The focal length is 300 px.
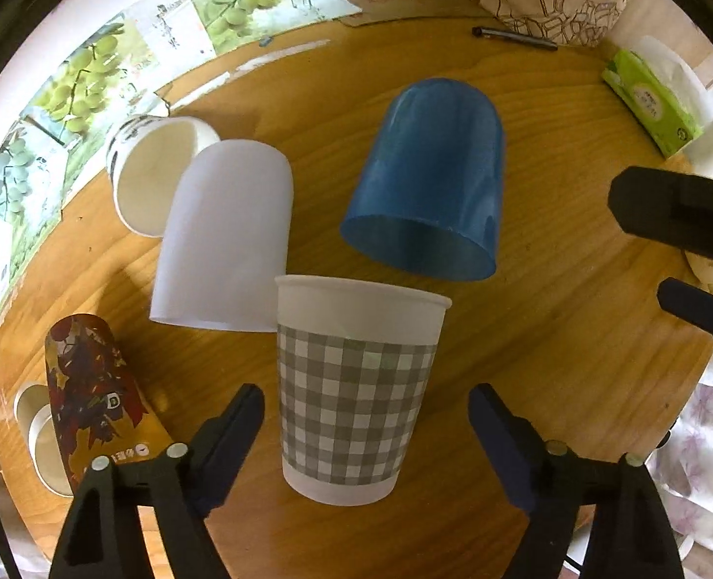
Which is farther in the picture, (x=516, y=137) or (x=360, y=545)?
(x=516, y=137)

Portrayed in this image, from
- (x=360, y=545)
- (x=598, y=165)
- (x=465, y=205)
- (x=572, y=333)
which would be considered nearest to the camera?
(x=465, y=205)

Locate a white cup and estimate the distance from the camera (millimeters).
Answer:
(226,239), 113 millimeters

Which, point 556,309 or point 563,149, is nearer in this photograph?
point 556,309

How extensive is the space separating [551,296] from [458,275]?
68 mm

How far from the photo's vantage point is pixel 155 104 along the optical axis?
0.645 ft

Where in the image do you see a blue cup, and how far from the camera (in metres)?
(436, 175), 0.106 metres

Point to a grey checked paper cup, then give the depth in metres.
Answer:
[353, 400], 0.091 metres

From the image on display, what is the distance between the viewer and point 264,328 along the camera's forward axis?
12.1cm

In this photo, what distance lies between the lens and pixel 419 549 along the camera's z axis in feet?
0.42

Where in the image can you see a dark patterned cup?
(93, 396)

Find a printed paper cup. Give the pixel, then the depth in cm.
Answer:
[151,186], 12.9 cm

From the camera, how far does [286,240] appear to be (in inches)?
5.50

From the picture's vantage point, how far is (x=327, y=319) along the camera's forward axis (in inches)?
3.57

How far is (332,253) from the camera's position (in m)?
0.16

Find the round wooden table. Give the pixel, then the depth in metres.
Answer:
(582, 371), 0.146 metres

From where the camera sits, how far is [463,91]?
0.399 feet

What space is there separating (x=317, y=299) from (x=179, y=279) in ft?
0.20

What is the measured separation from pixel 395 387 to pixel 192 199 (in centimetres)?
11.4

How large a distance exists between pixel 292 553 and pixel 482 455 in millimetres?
133

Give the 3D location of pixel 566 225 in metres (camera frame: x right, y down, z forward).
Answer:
(0.142, -0.046, 0.164)

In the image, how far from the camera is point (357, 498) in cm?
9.3

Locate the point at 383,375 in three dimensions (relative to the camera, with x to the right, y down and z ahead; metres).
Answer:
(0.009, 0.027, 0.091)
